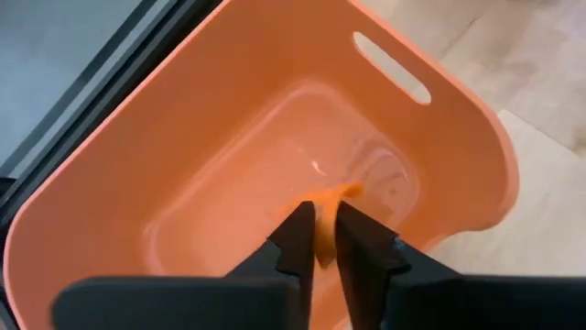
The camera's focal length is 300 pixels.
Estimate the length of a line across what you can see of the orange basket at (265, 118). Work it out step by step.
True span ≈ 19.3 cm
Edges: (44, 183), (470, 94)
Span in the image = √((470 - 44)² + (183 - 94)²) = 435 px
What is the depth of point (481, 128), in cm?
10.7
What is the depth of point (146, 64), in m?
0.224
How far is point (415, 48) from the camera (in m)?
0.113
